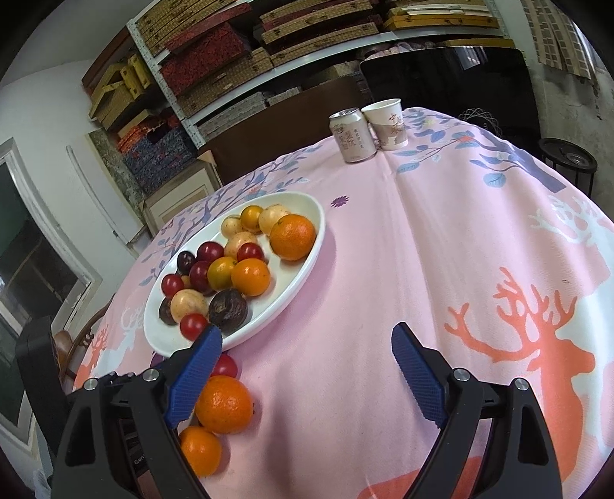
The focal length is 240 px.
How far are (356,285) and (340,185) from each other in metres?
0.202

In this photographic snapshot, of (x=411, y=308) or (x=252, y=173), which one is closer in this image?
(x=411, y=308)

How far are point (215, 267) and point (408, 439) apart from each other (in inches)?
8.86

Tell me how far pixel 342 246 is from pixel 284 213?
3.37 inches

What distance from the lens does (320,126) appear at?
1033 mm

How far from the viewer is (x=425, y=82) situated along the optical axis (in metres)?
0.767

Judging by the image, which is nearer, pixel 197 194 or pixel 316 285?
pixel 316 285

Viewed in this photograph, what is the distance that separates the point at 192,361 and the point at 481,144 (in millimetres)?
398

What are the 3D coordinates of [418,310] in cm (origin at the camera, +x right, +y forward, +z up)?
(7.7, 14.8, -4.1)

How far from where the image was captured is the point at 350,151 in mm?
383

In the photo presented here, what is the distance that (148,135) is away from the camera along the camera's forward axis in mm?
1177

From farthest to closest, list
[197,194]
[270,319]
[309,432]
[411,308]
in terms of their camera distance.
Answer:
[197,194]
[270,319]
[411,308]
[309,432]

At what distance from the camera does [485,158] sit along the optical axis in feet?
0.744

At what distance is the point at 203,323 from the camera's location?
0.659 feet

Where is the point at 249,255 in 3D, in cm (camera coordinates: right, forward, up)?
(-5.9, 24.4, -0.6)

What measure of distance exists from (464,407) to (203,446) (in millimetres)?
146

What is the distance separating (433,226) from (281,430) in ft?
0.681

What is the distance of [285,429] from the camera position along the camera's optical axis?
12.5cm

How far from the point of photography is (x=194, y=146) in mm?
1198

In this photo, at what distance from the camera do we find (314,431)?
11.6 cm

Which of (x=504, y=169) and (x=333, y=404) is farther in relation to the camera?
(x=504, y=169)

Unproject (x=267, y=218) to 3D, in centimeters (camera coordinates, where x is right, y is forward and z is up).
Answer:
(-4.8, 28.6, 3.8)

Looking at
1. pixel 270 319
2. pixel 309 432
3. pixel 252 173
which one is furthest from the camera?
pixel 252 173
